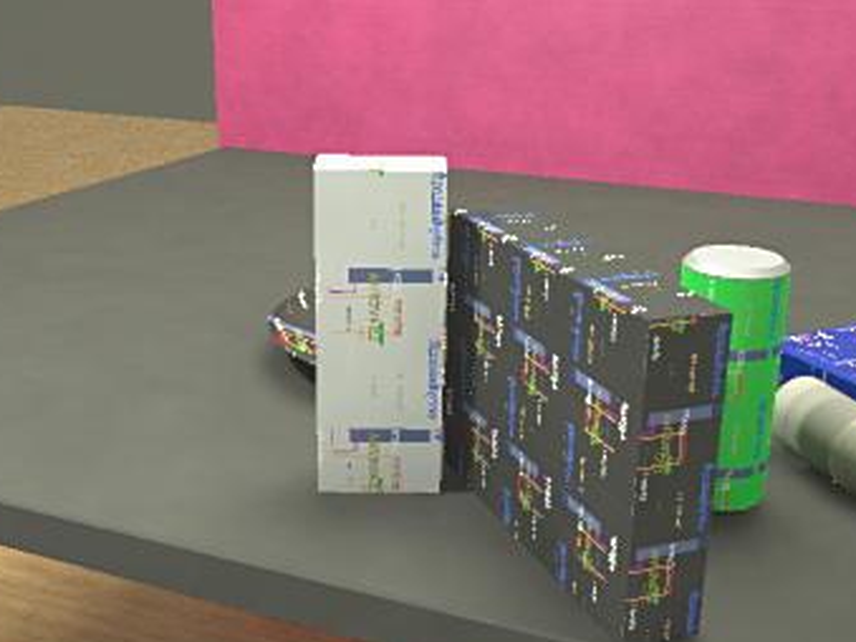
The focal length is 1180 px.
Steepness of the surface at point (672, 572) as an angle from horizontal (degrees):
90
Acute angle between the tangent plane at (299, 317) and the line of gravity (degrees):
62
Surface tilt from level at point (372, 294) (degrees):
90
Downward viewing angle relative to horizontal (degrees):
18
